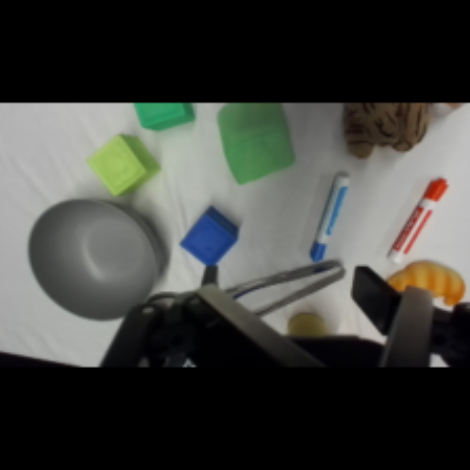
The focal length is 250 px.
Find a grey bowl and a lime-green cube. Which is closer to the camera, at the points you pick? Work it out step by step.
Grey bowl: pixel (95, 257), depth ≈ 38.9 cm
Lime-green cube: pixel (122, 164), depth ≈ 30.9 cm
Comparison: 30.9 < 38.9
Answer: lime-green cube
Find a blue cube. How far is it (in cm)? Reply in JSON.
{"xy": [210, 236], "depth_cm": 32.4}
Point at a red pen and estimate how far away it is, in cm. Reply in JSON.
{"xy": [418, 217], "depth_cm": 33.2}
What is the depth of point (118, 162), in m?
0.308
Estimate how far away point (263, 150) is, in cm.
30.7
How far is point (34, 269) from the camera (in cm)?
34.6
